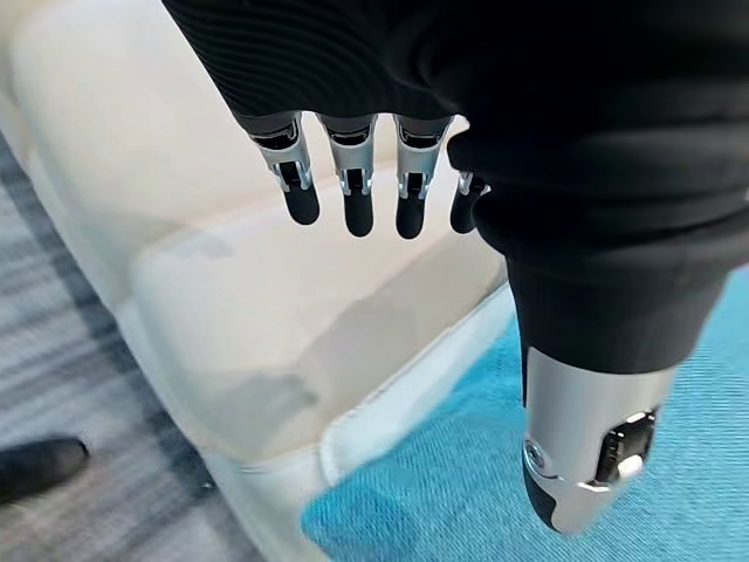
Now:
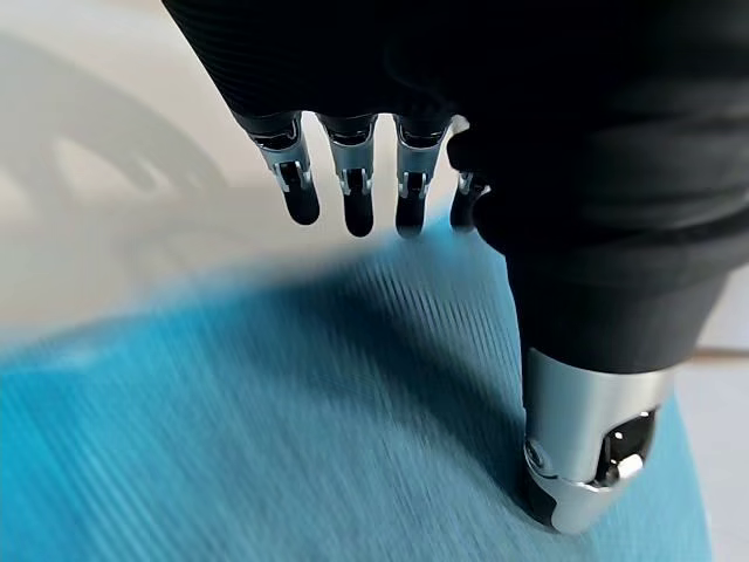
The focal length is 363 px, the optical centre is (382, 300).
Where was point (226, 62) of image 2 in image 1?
on the gripper
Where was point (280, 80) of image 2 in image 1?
on the gripper
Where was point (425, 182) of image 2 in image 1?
on the gripper
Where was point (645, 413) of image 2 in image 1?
on the gripper
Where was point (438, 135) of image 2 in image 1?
on the gripper
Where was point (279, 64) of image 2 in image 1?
on the gripper
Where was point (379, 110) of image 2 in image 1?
on the gripper
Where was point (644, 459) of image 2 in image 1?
on the gripper
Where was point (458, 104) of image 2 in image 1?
on the gripper
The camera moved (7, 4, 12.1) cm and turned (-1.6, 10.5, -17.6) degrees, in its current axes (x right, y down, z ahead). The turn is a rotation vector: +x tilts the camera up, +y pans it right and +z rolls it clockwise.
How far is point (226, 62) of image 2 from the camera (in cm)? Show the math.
Match in image 1: it moves with the camera, so can't triangulate
Estimated depth ≈ 7.6 cm
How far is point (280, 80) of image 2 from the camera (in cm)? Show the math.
Match in image 1: it moves with the camera, so can't triangulate
Estimated depth ≈ 7.8 cm
